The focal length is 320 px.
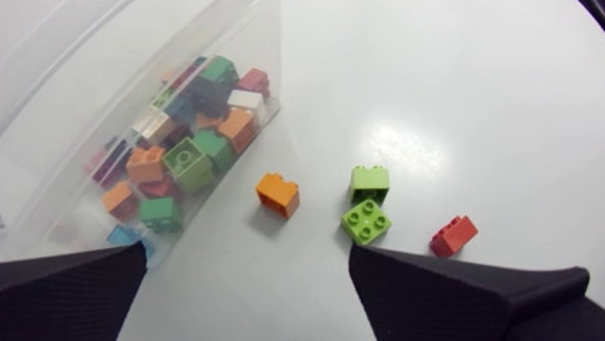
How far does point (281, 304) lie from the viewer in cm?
25.4

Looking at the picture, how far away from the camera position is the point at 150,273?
267 mm

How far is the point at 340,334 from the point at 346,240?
0.082 m

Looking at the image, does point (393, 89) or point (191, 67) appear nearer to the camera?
point (191, 67)

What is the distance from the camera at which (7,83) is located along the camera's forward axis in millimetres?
184

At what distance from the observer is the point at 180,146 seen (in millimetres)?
218

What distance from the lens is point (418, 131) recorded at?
1.070 ft

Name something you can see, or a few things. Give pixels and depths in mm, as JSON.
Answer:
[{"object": "orange brick", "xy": [277, 193], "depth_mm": 267}]

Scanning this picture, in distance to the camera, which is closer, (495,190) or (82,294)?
(82,294)

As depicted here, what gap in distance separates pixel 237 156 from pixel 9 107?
22.9cm

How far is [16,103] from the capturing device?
0.649ft

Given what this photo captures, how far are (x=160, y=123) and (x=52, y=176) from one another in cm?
8.0

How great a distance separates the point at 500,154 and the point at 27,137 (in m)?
0.479

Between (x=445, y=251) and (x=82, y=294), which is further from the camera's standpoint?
(x=445, y=251)

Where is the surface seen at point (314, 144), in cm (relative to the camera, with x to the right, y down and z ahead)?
(1.2, -2.6, 32.5)

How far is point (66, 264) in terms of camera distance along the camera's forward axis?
0.055 m

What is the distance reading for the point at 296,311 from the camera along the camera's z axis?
25.0cm

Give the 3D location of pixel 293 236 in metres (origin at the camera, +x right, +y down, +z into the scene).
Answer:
(-0.007, 0.058, 0.282)
